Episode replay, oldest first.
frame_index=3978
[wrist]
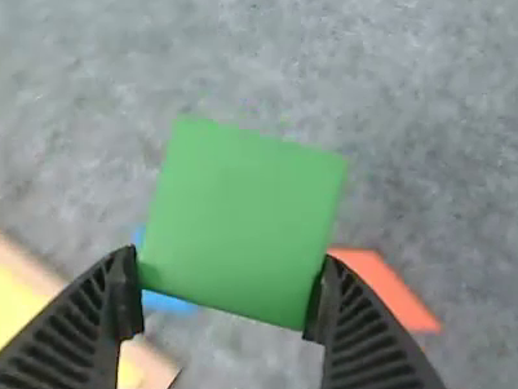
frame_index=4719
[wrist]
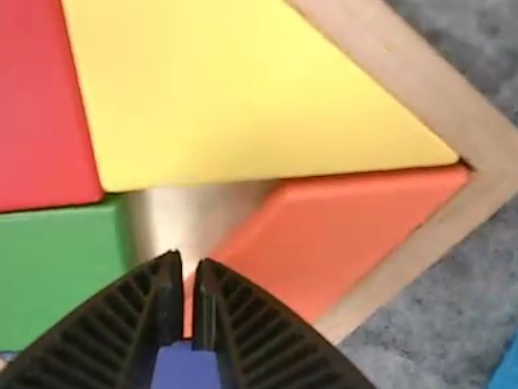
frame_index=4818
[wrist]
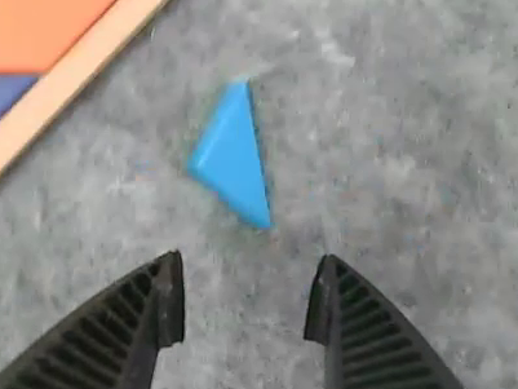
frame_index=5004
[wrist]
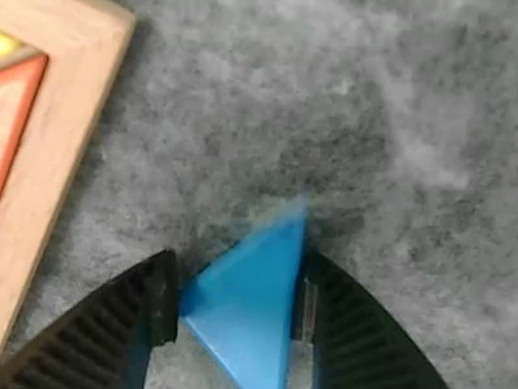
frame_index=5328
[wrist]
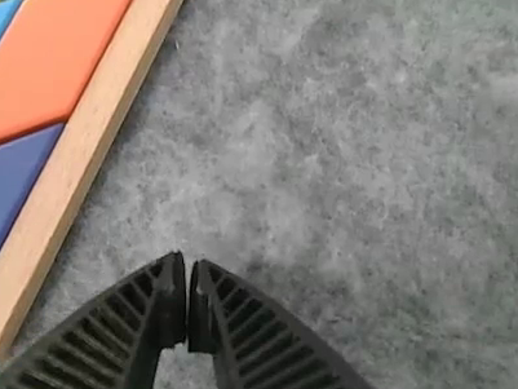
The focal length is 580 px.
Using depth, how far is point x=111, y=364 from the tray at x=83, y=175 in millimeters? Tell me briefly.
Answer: Best guess: 57 mm.
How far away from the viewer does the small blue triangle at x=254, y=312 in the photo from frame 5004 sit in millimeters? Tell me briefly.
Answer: 111 mm from the camera.
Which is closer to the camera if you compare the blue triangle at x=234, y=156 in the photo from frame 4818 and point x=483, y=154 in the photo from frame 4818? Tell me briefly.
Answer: The blue triangle at x=234, y=156 in the photo from frame 4818 is nearer.
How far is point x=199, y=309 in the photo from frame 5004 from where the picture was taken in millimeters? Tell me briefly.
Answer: Around 113 mm.
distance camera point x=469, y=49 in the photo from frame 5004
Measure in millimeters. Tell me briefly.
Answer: Roughly 102 mm.
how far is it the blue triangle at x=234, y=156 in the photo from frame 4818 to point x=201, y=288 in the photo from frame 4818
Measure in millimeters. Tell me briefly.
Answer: It comes to 46 mm.
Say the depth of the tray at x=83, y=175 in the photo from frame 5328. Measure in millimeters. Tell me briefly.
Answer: Depth: 140 mm.
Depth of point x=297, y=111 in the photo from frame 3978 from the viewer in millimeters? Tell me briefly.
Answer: Around 284 mm.
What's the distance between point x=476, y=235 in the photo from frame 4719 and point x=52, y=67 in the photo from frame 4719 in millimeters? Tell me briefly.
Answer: Straight line: 96 mm.
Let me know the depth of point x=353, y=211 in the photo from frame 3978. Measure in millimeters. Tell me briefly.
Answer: Depth: 284 mm.
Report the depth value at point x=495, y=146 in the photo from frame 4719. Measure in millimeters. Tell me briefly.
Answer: Estimated at 113 mm.
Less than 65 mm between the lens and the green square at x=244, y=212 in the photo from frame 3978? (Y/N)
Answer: N
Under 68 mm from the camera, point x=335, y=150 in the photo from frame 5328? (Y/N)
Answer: N
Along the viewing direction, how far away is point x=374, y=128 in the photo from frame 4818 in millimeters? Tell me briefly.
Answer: Approximately 204 mm.
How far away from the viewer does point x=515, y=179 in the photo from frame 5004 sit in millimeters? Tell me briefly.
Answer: 114 mm, roughly.
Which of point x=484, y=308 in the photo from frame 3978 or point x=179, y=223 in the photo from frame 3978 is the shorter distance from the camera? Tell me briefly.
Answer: I'd say point x=179, y=223 in the photo from frame 3978.
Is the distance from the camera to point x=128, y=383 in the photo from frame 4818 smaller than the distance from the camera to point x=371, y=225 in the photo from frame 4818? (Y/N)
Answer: Y
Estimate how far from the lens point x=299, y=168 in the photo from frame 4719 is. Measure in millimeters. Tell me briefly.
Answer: Roughly 114 mm.
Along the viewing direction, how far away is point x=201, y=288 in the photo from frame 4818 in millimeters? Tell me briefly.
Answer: Depth: 193 mm.
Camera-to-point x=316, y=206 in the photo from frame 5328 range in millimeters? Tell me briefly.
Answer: 148 mm or so.
